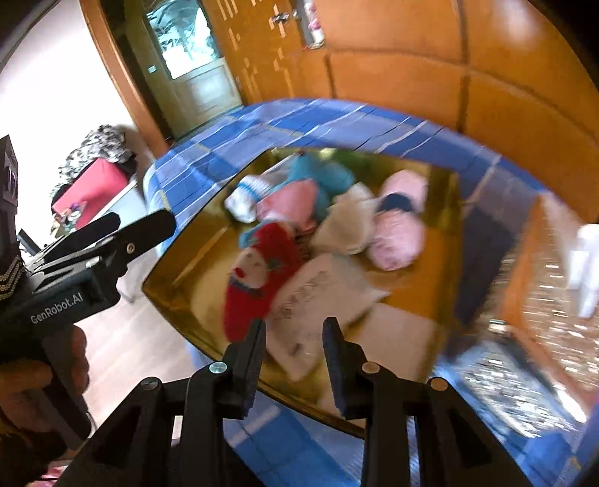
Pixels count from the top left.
Give an estimate of the distance between the spot at x=347, y=371 and the spot at x=421, y=236. (in inches) Just the number.

6.5

Which is the more faraway one, the spot at x=168, y=408 or the spot at x=320, y=275?

spot at x=320, y=275

Camera distance of the spot at x=218, y=195, in inches? Just the number.

11.3

Is the spot at x=108, y=275 further away from the camera than the spot at x=202, y=274? Answer yes or no.

No.

Nearer to camera: the spot at x=347, y=371, or the spot at x=421, y=236?

spot at x=347, y=371

Checking: how far is the spot at x=320, y=275 from the spot at x=202, y=274, in inches? Just the number.

6.3

